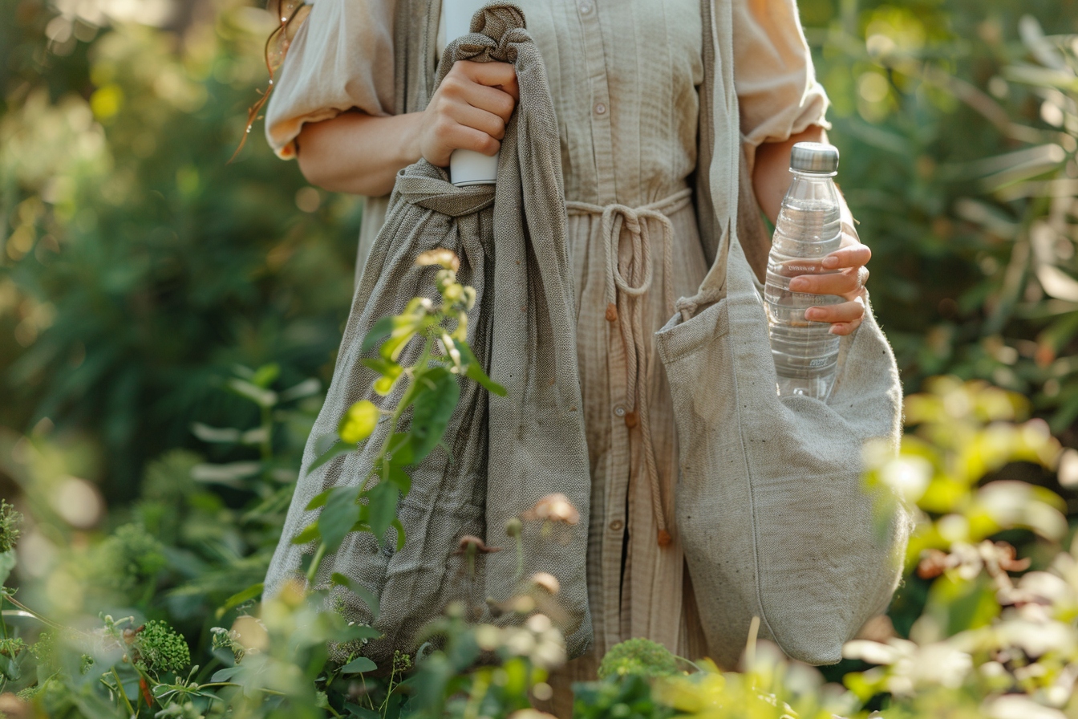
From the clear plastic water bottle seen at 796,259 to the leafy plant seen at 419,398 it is 1.5 ft.
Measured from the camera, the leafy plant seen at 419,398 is 3.4 ft away.
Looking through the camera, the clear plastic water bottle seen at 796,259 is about 4.3 ft away.
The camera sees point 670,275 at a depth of 4.5 ft.
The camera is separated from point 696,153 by 4.6 ft.
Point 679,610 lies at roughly 4.4 ft from the camera.
